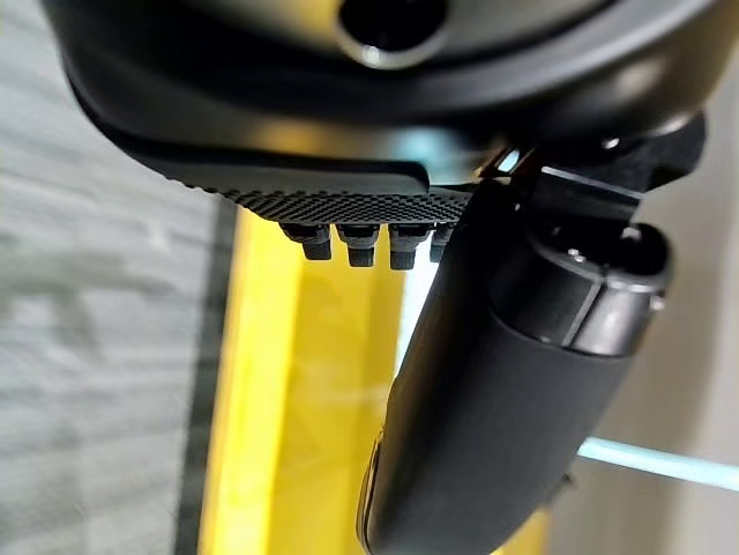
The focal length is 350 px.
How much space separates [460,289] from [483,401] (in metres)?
0.024

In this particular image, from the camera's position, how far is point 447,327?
7.4 cm

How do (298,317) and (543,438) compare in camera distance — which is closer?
(543,438)

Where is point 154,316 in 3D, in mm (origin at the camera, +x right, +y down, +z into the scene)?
(-431, 47, 650)

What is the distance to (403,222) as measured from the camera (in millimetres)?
107

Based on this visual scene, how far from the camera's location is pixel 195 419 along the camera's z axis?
2.338 feet

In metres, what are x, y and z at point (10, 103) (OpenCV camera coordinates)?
(-0.538, -0.269, 0.486)

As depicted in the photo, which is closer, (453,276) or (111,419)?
(453,276)

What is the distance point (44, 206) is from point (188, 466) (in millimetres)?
526

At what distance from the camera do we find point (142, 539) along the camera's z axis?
0.638 meters

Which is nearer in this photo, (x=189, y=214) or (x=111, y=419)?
(x=111, y=419)

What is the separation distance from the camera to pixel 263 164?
0.203 ft

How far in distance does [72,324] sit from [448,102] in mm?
725

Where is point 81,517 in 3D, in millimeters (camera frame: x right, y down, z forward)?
(-502, 372, 566)

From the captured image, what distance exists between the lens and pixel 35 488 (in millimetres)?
521

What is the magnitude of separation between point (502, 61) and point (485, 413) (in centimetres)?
6.3

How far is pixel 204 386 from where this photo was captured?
727mm

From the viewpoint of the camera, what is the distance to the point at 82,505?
56.8cm

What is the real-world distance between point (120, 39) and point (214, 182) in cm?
2.9

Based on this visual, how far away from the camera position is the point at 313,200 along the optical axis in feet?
0.282

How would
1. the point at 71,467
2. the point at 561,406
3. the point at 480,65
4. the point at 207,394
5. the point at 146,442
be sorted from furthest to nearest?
the point at 207,394
the point at 146,442
the point at 71,467
the point at 561,406
the point at 480,65

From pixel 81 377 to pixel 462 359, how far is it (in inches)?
28.53

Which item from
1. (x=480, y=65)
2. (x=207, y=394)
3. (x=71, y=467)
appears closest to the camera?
(x=480, y=65)
